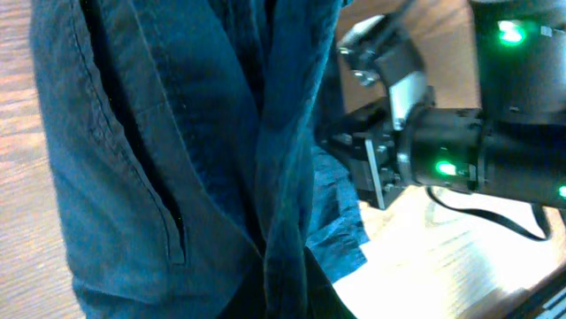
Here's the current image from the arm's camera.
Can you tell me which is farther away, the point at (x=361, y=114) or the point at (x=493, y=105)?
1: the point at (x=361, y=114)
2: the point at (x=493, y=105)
1
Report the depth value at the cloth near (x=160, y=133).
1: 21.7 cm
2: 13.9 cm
1
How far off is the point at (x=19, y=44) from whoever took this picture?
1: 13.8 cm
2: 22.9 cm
2
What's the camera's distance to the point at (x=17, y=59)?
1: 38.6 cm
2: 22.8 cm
2
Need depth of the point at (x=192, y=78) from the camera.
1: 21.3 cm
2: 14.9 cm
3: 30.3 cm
1
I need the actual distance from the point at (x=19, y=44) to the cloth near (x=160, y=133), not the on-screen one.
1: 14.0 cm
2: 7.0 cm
1
